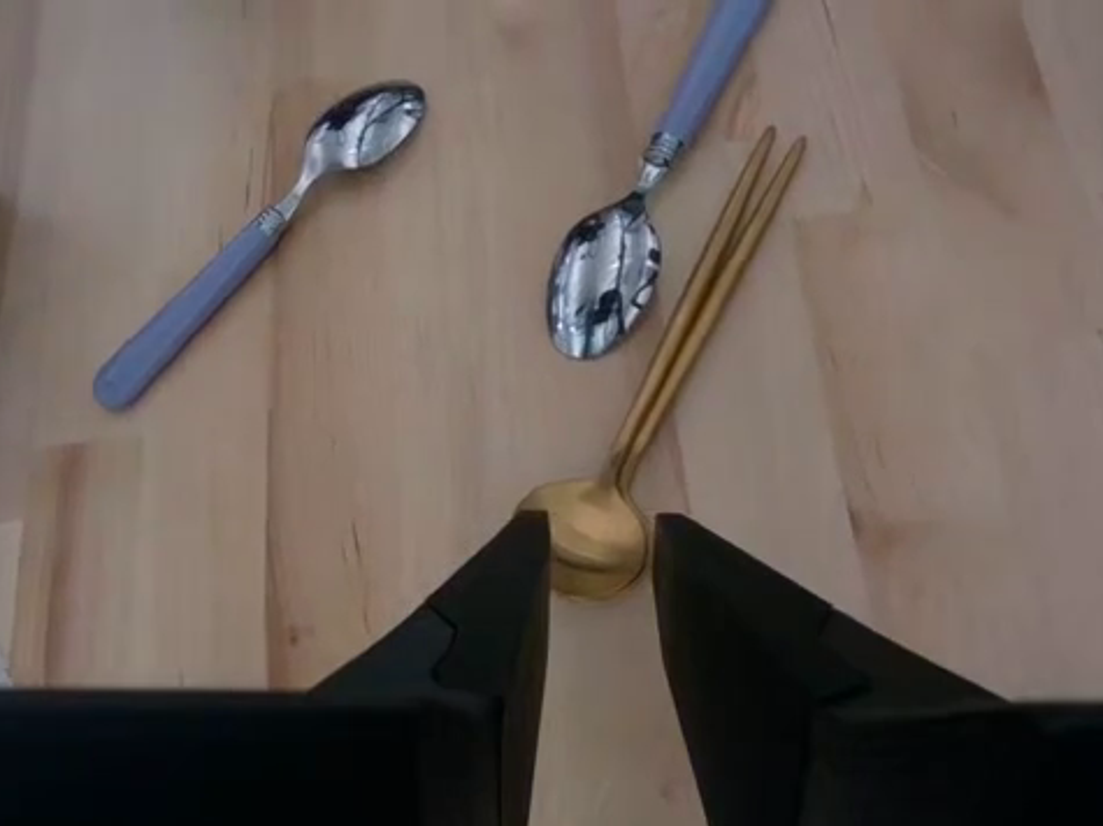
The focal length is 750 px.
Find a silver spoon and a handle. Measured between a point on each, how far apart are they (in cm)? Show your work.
Silver spoon: pixel (370, 119), depth ≈ 28.3 cm
Handle: pixel (128, 372), depth ≈ 26.9 cm
Offset in the image plane ≈ 12.8 cm
Depth offset = 28.3 - 26.9 = 1.4 cm
Total distance = √(offset in the image plane² + depth offset²) = √(12.8² + 1.4²) = 12.9 cm
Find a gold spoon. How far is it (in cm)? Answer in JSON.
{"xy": [597, 523], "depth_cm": 21.6}
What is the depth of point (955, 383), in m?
0.232
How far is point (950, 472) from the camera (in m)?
0.225
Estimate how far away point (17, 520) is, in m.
0.265
